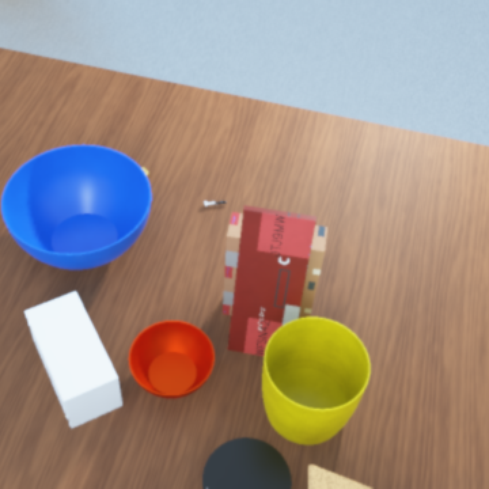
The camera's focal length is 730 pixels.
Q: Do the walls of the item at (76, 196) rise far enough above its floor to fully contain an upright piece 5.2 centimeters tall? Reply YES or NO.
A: YES
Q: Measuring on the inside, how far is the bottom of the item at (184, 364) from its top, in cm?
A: 3.3
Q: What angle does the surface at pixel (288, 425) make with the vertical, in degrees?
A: 6
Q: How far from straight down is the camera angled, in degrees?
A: 39
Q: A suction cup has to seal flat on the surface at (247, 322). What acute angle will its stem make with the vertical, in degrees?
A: 75
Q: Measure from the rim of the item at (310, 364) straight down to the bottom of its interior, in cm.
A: 8.5
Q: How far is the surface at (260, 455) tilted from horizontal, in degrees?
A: 0
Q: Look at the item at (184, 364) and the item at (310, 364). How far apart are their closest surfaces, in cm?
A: 5.2
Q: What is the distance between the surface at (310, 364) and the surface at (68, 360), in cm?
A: 24.8
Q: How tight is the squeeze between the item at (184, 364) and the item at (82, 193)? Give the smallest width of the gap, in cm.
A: 8.9
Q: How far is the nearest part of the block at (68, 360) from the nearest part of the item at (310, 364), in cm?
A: 13.8
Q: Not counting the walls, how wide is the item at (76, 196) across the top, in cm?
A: 16.1
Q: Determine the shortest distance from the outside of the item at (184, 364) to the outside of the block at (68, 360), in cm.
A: 1.7
